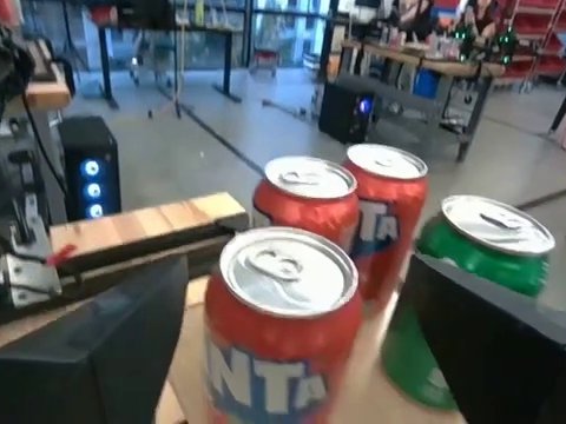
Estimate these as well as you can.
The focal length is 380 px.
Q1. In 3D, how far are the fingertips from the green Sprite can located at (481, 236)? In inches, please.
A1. 4.6

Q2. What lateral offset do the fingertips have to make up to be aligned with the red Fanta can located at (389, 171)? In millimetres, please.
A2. right by 66

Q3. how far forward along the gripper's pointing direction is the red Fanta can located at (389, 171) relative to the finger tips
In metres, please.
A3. 0.144

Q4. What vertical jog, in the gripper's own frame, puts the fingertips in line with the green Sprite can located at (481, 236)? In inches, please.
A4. down by 0.8

